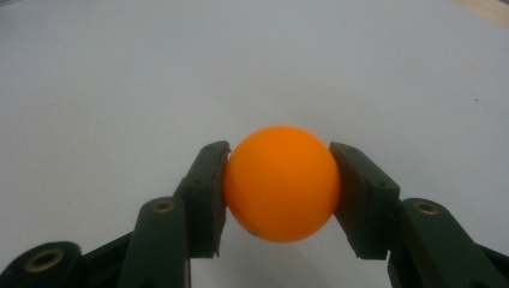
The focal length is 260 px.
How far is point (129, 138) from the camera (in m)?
0.173
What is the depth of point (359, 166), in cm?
7.9
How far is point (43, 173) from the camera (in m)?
0.159
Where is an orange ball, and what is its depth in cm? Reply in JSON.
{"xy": [281, 185], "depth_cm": 7.5}
